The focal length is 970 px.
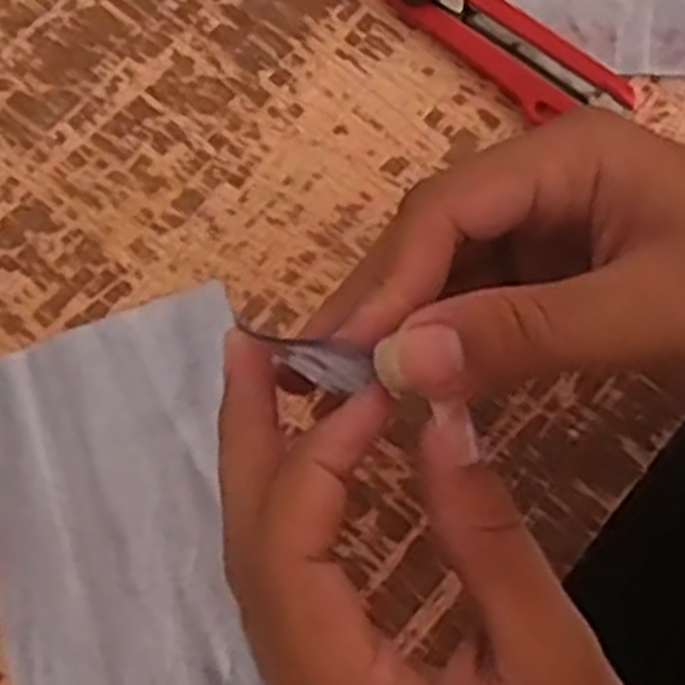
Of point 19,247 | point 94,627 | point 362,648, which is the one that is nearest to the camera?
point 362,648

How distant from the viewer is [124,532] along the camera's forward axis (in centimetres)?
34.9

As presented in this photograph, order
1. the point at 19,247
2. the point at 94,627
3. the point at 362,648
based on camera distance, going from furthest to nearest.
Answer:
the point at 19,247
the point at 94,627
the point at 362,648

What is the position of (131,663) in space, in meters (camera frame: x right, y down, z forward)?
(-0.069, 0.105, 0.339)

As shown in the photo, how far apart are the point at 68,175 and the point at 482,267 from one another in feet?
0.602

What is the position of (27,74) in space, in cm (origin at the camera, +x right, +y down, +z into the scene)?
(-12.9, -11.0, 39.6)

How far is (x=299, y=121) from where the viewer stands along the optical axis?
38.3 cm

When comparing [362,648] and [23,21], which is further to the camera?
[23,21]

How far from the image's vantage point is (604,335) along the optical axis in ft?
0.748

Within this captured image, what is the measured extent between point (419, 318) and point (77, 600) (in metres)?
0.179

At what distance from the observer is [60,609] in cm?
34.6

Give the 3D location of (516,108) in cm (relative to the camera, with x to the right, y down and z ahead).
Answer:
(6.9, -9.2, 37.2)

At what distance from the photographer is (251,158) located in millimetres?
380

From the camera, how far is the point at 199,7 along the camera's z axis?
39.7 cm

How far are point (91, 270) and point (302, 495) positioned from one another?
18.2 cm

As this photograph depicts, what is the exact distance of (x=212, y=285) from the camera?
0.370 metres

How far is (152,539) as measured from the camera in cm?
34.7

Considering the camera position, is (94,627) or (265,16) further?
(265,16)

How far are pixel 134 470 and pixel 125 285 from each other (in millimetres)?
69

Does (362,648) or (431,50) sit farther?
(431,50)

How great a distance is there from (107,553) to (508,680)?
0.166 meters

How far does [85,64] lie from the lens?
396 mm

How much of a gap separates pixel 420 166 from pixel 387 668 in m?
0.209
